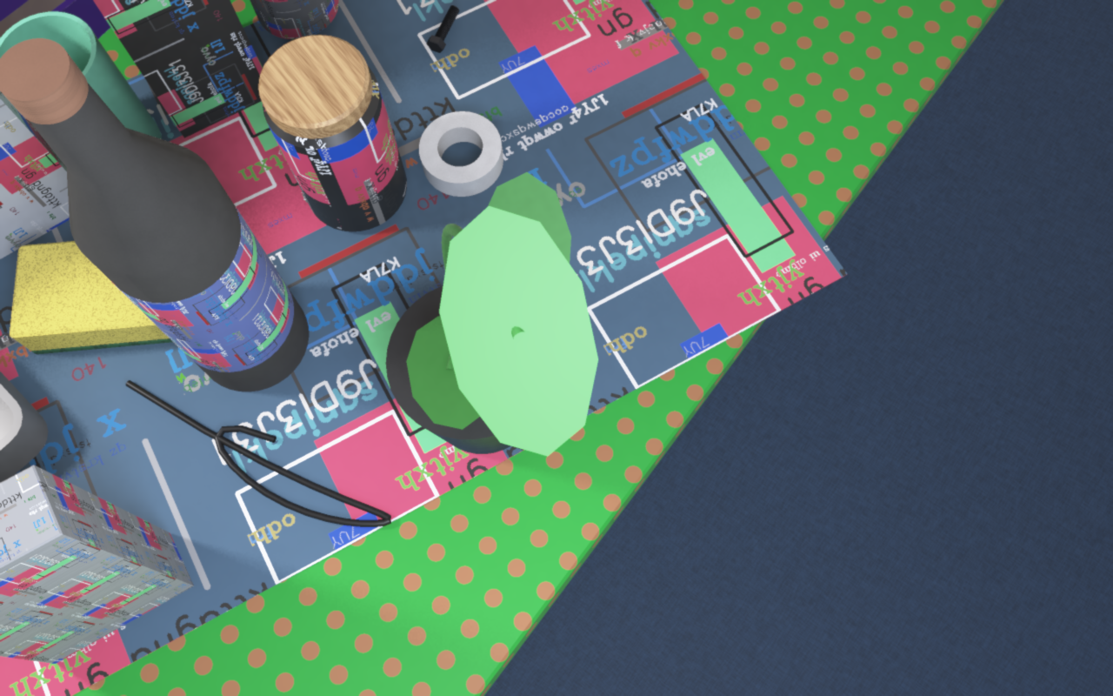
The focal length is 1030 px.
<question>Looking at the picture, what's the actual width of the jar located at (x=334, y=131) in cm? No need to be exact. Number only.</question>
<answer>7</answer>
<question>Which object has the greater depth, the jar located at (x=334, y=131) or the box located at (x=75, y=567)?</question>
<answer>jar</answer>
<question>Estimate depth: the bolt located at (x=443, y=30). In cm, please. No need to be exact. Number only.</question>
<answer>77</answer>
